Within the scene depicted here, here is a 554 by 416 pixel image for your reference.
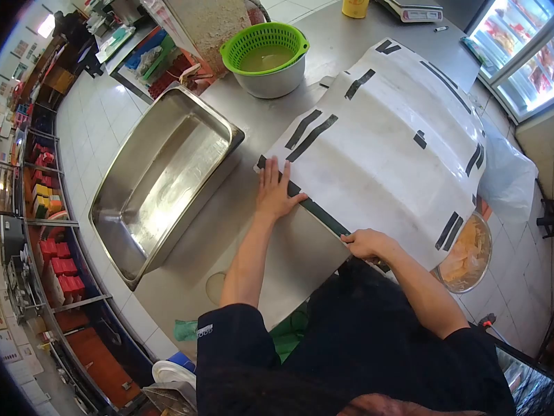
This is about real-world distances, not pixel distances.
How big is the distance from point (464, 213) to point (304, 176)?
0.51m

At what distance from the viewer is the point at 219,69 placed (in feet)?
2.00

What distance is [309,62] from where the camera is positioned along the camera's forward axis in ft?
1.93

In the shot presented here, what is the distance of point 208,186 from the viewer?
1.830 feet

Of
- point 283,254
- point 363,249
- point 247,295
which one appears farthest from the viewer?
point 283,254

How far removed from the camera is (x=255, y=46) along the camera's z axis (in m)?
0.53

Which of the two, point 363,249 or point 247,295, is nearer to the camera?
point 247,295

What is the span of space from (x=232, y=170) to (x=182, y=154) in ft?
0.67

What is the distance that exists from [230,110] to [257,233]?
0.41 meters

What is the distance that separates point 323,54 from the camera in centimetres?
57.7

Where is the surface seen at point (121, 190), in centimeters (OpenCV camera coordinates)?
(-55.1, -5.9, 60.4)

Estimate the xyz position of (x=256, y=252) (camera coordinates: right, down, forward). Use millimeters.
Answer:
(-40, 88, 415)

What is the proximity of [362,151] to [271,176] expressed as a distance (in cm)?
24.9

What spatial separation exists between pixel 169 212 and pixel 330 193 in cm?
48.8

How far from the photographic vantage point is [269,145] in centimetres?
59.5

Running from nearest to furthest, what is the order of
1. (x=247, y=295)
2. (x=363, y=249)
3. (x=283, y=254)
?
(x=247, y=295)
(x=363, y=249)
(x=283, y=254)

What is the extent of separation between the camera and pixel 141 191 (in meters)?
0.64

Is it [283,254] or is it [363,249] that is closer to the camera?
[363,249]

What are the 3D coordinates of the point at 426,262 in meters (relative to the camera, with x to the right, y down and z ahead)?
(0.418, 0.155, 0.479)

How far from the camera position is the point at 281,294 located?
570 mm

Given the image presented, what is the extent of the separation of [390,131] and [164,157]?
0.70 meters

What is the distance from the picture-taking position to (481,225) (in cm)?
64.1
